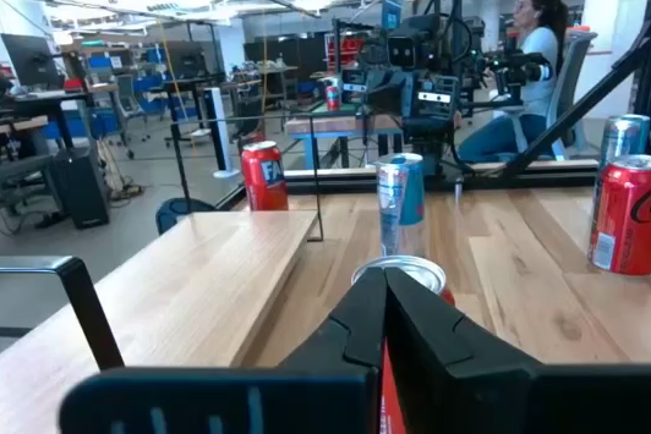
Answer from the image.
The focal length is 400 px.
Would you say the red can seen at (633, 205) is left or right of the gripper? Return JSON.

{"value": "right"}

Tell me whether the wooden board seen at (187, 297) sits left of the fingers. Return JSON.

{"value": true}

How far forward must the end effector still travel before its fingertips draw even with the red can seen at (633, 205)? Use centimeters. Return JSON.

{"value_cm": 27.3}

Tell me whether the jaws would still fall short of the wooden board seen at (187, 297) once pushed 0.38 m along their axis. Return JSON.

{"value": false}

